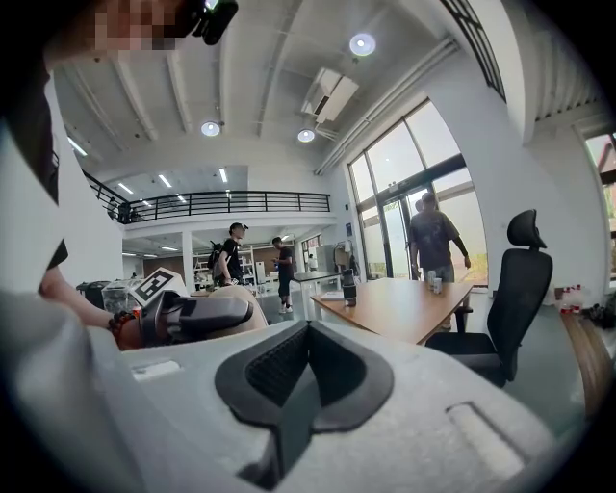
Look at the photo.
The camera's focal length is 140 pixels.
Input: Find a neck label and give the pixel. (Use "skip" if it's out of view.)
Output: skip
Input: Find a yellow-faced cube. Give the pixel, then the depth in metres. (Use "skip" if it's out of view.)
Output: skip
Input: Tell me the distance from the viewpoint to the table located at <409, 300>. (Use "skip" if it's out of view.)
Output: 0.76 meters
Input: Now find how far point <256, 145> is from point <406, 135>.
Output: 4.78 meters
